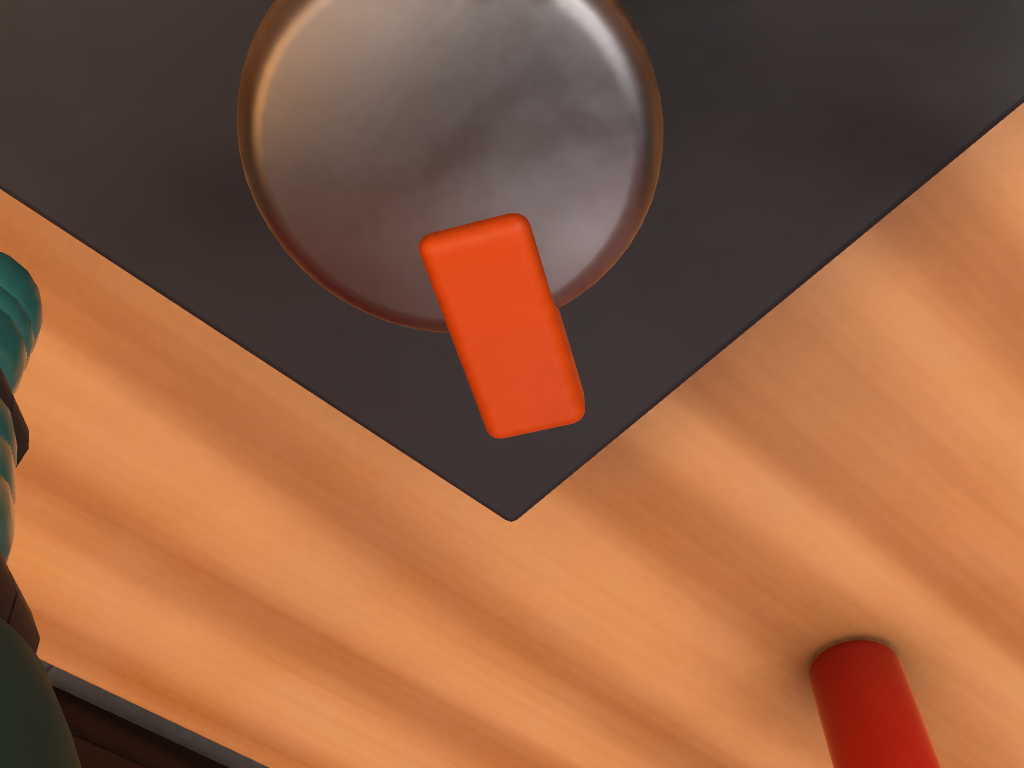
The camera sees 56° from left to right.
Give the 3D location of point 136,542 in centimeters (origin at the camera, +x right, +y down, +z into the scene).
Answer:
(-10.0, 4.2, 25.7)

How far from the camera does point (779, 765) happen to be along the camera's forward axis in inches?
12.16

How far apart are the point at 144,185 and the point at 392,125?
0.229 ft

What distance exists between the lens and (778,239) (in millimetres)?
164

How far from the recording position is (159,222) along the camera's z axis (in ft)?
0.538

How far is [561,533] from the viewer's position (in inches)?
9.92

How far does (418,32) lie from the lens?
0.103 meters

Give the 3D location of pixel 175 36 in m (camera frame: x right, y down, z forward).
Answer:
(-0.051, -0.052, 0.146)

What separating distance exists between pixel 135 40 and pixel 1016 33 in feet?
0.432

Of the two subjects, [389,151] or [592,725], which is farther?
[592,725]

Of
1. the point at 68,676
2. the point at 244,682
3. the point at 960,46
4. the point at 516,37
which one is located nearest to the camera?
the point at 516,37

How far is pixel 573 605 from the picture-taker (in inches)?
10.54

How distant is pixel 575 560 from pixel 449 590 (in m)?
0.036

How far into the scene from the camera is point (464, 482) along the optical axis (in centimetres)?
19.6

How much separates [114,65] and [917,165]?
0.417ft

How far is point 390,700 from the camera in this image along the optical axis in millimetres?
293

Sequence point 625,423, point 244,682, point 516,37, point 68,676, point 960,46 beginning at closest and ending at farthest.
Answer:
point 516,37
point 960,46
point 625,423
point 244,682
point 68,676

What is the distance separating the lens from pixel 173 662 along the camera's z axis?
285 millimetres

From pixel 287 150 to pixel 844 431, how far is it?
164 millimetres

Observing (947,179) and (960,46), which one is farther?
(947,179)

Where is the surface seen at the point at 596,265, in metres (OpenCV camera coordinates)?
(0.010, -0.015, 0.119)

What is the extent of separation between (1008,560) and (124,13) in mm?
241

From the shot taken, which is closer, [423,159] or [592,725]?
[423,159]
